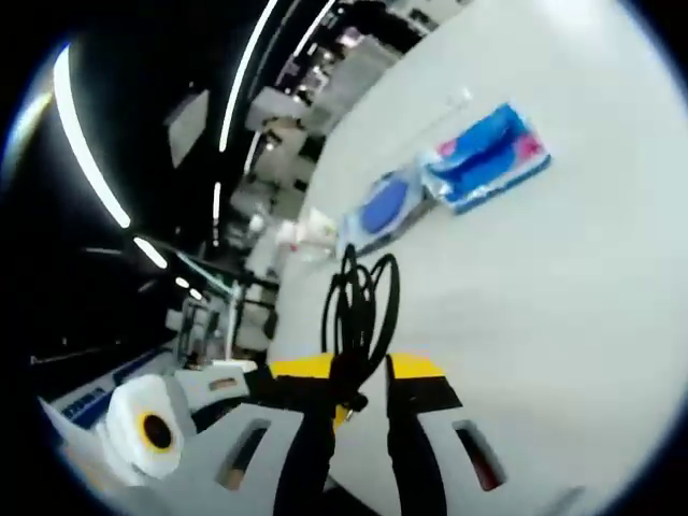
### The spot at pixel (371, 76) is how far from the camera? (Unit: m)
The spot at pixel (371, 76) sits about 0.794 m away.

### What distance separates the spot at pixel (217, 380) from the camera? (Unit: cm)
Roughly 11.5 cm from the viewpoint.

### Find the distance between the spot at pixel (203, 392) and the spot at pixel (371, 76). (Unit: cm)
Around 112.7 cm.

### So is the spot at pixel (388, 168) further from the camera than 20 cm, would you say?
Yes

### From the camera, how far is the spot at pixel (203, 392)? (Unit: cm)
I'd estimate 10.5 cm.

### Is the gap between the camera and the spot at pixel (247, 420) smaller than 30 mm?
No

